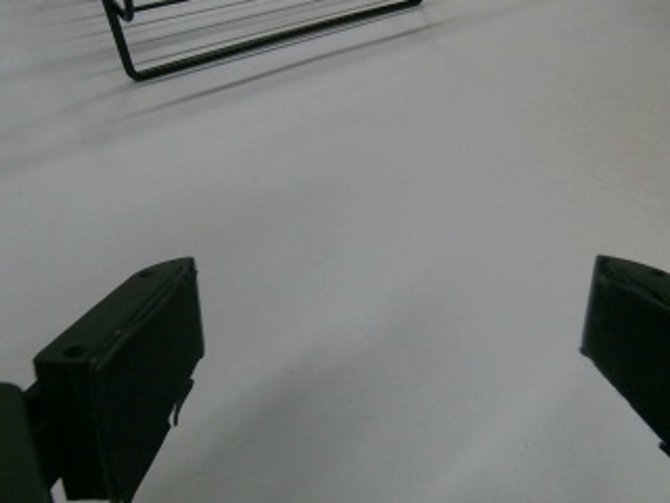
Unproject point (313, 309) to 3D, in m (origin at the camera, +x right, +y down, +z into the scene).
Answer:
(-0.007, 0.020, 0.155)

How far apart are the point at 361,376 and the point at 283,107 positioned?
139 mm

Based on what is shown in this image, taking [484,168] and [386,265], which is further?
[484,168]

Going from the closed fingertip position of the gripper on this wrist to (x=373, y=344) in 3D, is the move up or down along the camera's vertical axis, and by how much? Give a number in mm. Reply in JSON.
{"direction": "down", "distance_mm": 23}

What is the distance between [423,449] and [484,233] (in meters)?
0.09

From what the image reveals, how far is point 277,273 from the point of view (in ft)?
0.53

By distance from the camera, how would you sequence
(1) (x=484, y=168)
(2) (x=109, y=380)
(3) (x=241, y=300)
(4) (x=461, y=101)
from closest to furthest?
(2) (x=109, y=380)
(3) (x=241, y=300)
(1) (x=484, y=168)
(4) (x=461, y=101)

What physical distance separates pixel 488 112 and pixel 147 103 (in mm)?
169

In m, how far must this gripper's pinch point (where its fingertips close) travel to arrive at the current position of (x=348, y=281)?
0.05

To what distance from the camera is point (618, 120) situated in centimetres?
24.2

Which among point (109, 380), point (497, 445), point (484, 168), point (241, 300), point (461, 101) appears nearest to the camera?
point (109, 380)

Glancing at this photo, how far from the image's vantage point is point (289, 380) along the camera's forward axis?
139mm

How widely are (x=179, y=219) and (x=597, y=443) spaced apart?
0.16 metres

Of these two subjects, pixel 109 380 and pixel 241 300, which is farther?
pixel 241 300

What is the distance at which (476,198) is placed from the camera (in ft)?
0.64

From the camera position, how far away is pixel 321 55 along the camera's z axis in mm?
254

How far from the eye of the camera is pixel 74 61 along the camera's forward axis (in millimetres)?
229

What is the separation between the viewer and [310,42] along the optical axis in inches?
10.28

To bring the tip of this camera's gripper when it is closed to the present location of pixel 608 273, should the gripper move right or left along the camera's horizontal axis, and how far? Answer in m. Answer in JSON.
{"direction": "right", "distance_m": 0.039}

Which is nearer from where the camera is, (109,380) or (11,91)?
(109,380)

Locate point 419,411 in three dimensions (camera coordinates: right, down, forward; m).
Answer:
(0.025, 0.048, 0.136)

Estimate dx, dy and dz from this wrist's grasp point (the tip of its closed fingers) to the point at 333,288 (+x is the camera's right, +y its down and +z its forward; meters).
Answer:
(-0.012, 0.005, 0.047)

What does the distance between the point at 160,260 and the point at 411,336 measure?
0.299 feet

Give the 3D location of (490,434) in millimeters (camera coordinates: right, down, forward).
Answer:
(46, 54, 133)

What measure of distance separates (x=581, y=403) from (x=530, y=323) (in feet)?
0.10

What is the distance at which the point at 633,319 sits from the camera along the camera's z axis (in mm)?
78

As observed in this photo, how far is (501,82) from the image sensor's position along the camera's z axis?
10.00 inches
